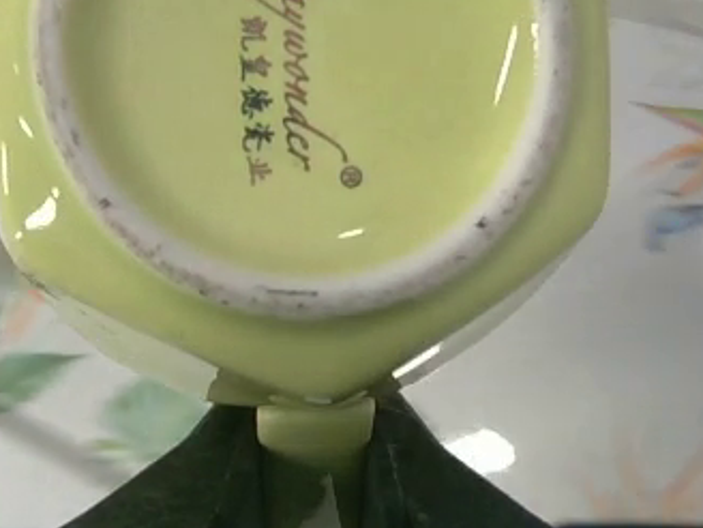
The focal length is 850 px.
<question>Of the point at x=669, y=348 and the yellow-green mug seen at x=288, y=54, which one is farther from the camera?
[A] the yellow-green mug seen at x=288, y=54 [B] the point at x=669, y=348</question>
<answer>[B] the point at x=669, y=348</answer>
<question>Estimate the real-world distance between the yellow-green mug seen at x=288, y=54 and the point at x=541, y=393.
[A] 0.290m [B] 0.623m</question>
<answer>[A] 0.290m</answer>
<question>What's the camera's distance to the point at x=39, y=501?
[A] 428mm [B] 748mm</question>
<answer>[A] 428mm</answer>
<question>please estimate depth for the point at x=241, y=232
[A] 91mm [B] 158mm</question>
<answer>[A] 91mm</answer>
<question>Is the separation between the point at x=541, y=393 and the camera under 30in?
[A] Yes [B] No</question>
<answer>[A] Yes</answer>
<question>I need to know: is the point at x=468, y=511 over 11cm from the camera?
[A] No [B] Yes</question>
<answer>[A] No</answer>
